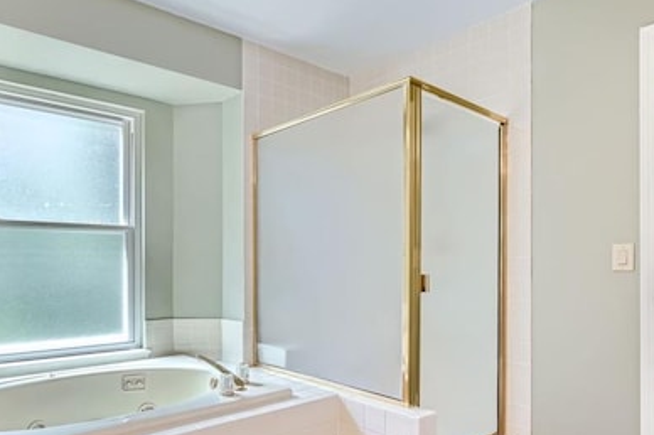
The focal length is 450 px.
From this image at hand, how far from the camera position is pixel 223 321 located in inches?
106

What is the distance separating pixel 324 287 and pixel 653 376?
1402 millimetres

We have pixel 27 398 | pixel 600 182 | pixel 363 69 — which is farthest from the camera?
pixel 363 69

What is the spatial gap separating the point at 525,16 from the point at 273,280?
1880 mm

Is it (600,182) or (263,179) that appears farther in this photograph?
(263,179)

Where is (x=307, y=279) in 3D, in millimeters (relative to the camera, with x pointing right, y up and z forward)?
(-116, -333, 2342)

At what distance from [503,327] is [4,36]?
2760 mm

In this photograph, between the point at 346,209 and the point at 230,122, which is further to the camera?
the point at 230,122

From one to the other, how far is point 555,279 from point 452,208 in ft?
2.06

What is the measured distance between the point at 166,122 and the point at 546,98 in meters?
2.10

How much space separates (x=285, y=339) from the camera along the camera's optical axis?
7.96 ft

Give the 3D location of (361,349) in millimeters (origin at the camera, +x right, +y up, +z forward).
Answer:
(148, -622, 2062)

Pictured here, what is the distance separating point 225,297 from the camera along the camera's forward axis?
8.88ft

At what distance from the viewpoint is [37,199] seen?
87.8 inches

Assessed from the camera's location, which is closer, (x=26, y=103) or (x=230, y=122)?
(x=26, y=103)

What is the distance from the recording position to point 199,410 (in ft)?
5.27

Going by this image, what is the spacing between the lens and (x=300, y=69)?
306 centimetres

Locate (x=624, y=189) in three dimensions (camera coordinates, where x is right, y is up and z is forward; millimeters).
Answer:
(1254, 100, 2158)

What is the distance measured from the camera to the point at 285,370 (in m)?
2.40

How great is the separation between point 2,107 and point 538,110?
2.72 metres

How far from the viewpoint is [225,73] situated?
2.60 meters

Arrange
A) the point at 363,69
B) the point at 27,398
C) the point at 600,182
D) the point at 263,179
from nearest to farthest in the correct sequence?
the point at 27,398, the point at 600,182, the point at 263,179, the point at 363,69

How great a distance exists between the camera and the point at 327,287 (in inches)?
88.5
